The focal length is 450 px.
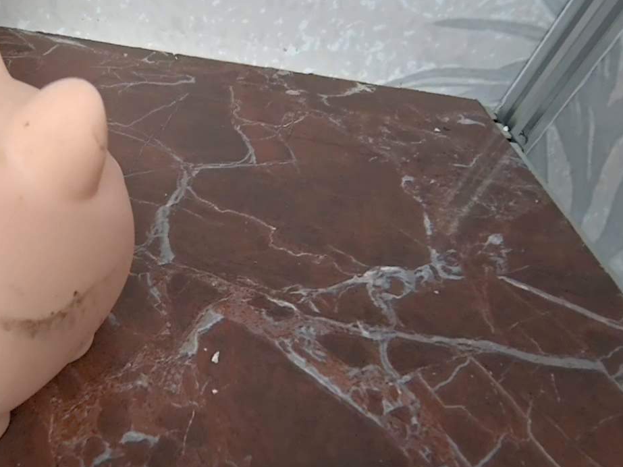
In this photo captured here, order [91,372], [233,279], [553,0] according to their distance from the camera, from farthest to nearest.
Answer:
1. [553,0]
2. [233,279]
3. [91,372]

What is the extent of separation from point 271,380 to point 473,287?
14.2 cm

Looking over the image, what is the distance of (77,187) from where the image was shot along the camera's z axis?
11.8cm

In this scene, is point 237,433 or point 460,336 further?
point 460,336

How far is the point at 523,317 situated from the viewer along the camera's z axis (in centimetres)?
29.3

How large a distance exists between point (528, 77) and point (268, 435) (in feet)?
1.421

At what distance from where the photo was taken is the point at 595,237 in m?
0.462

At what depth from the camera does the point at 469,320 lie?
0.910 ft

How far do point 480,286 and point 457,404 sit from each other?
3.26 inches

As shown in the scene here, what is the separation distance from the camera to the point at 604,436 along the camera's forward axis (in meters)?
0.254

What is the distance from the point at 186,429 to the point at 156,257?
8.8cm

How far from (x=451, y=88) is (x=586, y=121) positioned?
0.109 metres

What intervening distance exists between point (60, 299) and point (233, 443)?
9.6 centimetres

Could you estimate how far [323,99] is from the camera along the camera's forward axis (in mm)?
402

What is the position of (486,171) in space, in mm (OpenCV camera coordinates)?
(121, -42, 397)

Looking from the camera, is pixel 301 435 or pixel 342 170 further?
pixel 342 170

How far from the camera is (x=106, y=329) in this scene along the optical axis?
18.9 centimetres

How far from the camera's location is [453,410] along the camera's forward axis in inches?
9.14

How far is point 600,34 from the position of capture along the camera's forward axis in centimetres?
47.1

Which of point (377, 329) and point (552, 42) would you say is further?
point (552, 42)

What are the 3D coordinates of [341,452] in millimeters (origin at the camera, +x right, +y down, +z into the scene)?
(10, 84, 196)

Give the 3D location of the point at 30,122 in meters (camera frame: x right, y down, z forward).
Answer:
(-0.075, -0.029, 0.109)

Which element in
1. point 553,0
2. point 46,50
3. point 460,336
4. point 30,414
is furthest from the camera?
point 553,0
